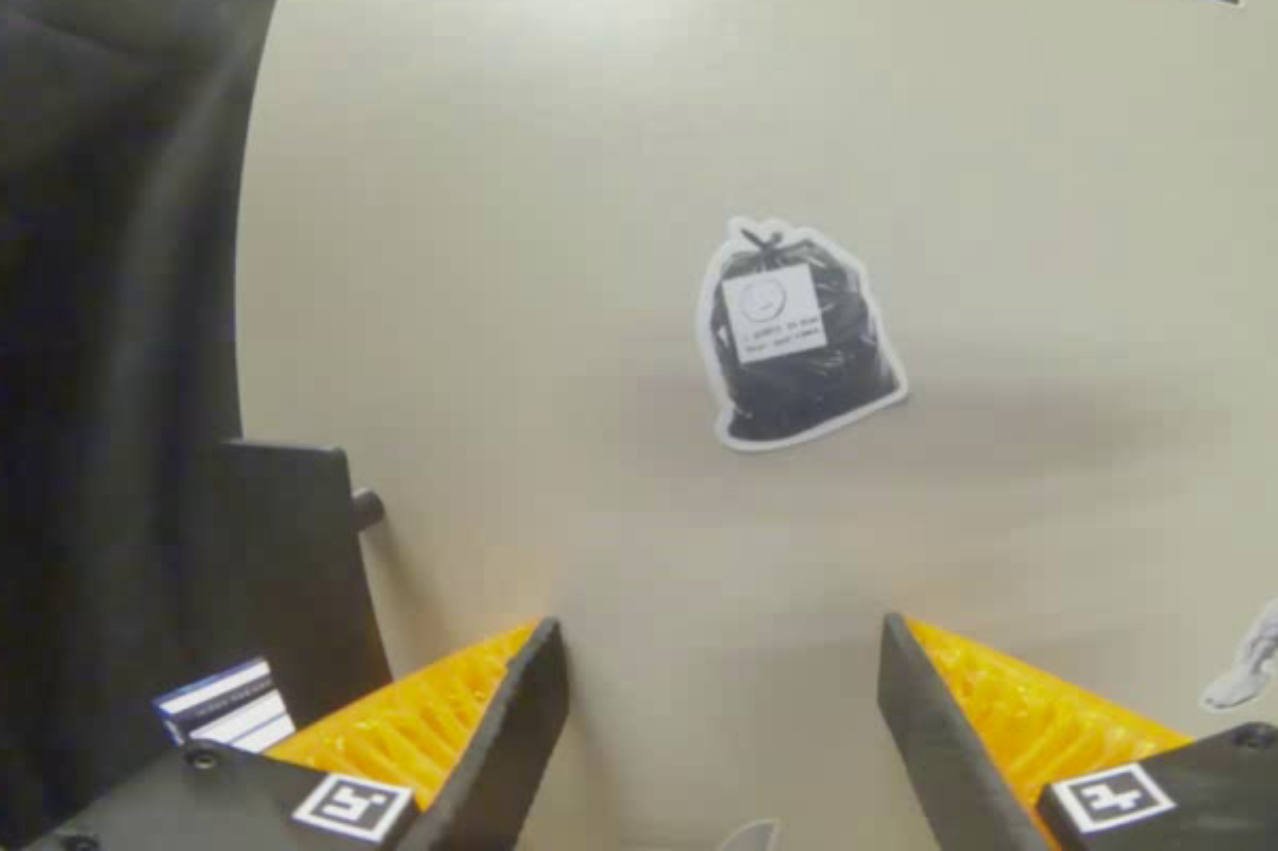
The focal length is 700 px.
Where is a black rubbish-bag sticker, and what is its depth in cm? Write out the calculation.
Location: (801, 359)
Edge pixels: (704, 355), (871, 293)
Size in pixels = √((871 - 704)² + (355 - 293)²) = 178 px
Actual size ≈ 3.8 cm
Depth = focal length × actual size / size in pixels = 700 × 3.8 / 178 = 14.9 cm
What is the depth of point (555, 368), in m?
0.141
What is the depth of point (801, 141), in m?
0.141
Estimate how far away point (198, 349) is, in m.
0.634
